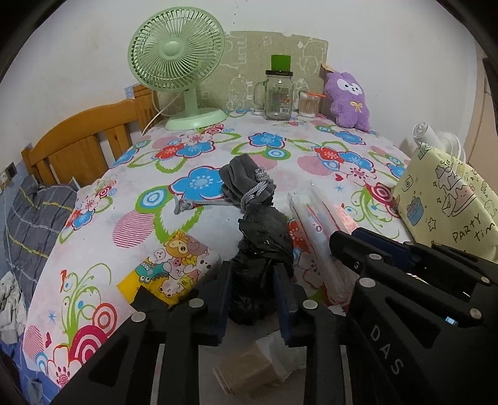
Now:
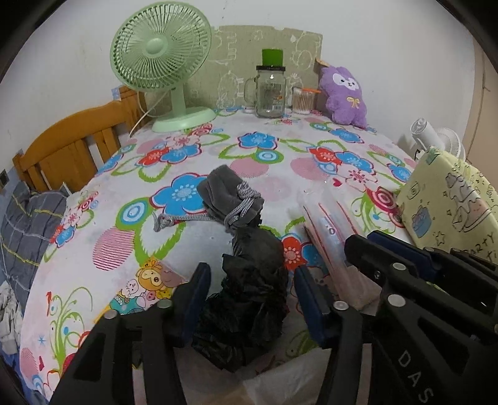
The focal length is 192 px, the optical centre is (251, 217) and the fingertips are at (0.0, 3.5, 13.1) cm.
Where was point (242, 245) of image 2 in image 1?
[254, 217]
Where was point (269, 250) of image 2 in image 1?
[278, 224]
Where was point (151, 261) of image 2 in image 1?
[178, 233]
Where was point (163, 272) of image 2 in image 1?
[190, 242]
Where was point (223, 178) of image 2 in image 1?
[243, 162]
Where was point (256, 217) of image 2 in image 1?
[269, 198]
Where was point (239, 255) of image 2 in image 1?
[253, 222]
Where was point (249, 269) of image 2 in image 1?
[262, 231]
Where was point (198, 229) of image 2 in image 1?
[215, 212]
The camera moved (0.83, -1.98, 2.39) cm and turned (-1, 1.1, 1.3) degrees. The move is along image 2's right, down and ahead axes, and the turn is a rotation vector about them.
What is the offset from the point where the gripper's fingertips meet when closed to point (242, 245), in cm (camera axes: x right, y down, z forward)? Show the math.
In image 1: (254, 217)
Lens distortion: small
Without the rotation = (254, 217) rotated by (1, -1.1, -1.3) degrees = (250, 214)
Parallax in y = 214 - 245 = -31 px
Pixels from centre = 214 - 217 = -3 px
Depth = (focal length * move down - pixels from centre * move ahead) / parallax = (192 * (-1.98) - (-3) * 2.39) / (-31) = (-380.16 - (-7.17)) / (-31) = -372.99 / (-31) = 12.0 cm
Right of the camera = (x - centre x) * depth / focal length = (242 - 251) * 12.0 / 192 = -0.6 cm
Down from the camera = (y - centre y) * depth / focal length = (245 - 217) * 12.0 / 192 = 1.8 cm
From the fingertips = (right, down, depth) - fingertips = (-0.6, 1.8, 12.0) - (0.0, 3.5, 13.1) = (-0.6, -1.7, -1.1) cm
Would closing now pinch that exact spot? no
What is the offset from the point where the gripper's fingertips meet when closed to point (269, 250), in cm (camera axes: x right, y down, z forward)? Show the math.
In image 1: (278, 224)
Lens distortion: small
Without the rotation = (278, 224) rotated by (1, -1.1, -1.3) degrees = (274, 220)
Parallax in y = 220 - 250 = -30 px
Pixels from centre = 220 - 217 = 3 px
Depth = (focal length * move down - pixels from centre * move ahead) / parallax = (192 * (-1.98) - 3 * 2.39) / (-30) = (-380.16 - 7.17) / (-30) = -387.33 / (-30) = 12.9 cm
Right of the camera = (x - centre x) * depth / focal length = (269 - 251) * 12.9 / 192 = 1.2 cm
Down from the camera = (y - centre y) * depth / focal length = (250 - 217) * 12.9 / 192 = 2.2 cm
From the fingertips = (right, down, depth) - fingertips = (1.2, 2.2, 12.9) - (0.0, 3.5, 13.1) = (1.2, -1.3, -0.2) cm
Would closing now pinch that exact spot? maybe
